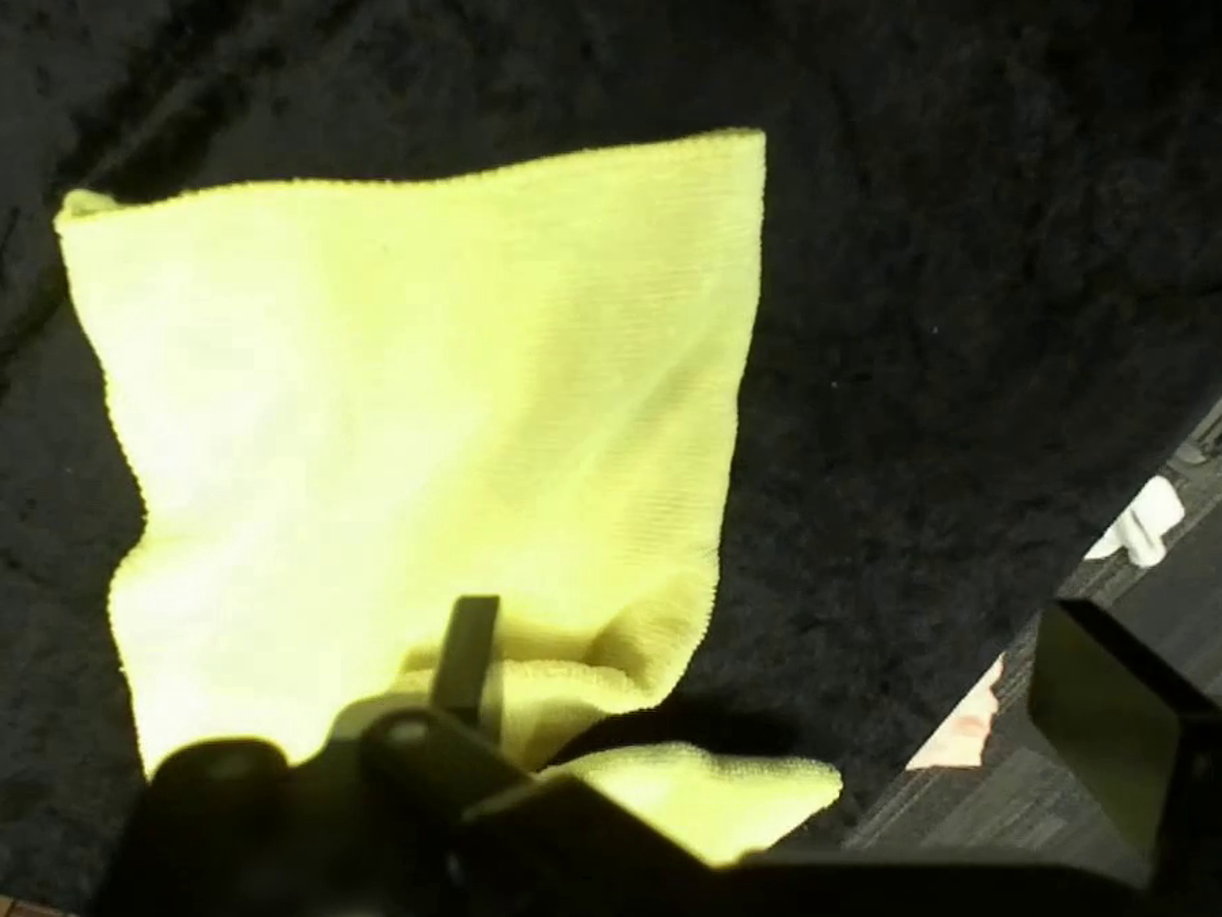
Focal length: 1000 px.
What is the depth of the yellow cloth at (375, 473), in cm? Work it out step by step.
Physical size ≈ 13.9 cm
Endpoints: (141, 495), (733, 440)
Size in the image = √((733 - 141)² + (495 - 440)²) = 595 px
Distance from the camera = focal length × physical size / size in the image = 1000 × 13.9 / 595 = 23.4 cm
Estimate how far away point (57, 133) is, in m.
0.205
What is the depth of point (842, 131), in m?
0.208
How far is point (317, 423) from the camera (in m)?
0.219
